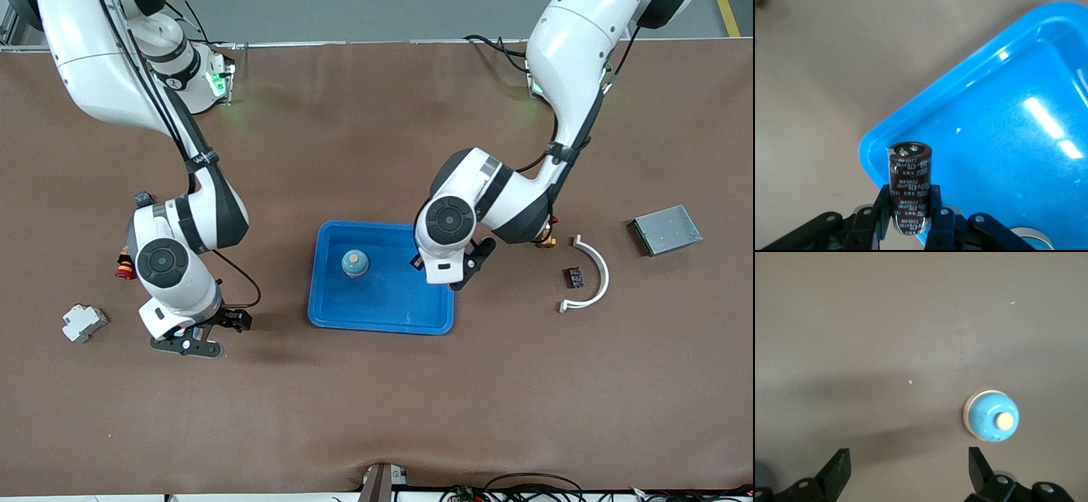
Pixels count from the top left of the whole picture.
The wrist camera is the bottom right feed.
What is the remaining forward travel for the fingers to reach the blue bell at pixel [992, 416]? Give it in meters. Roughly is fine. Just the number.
0.06

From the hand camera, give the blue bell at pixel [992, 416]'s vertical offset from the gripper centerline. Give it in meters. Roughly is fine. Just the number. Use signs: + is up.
0.01

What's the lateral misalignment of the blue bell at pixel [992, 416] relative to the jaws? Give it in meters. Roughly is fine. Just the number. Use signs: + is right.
0.09

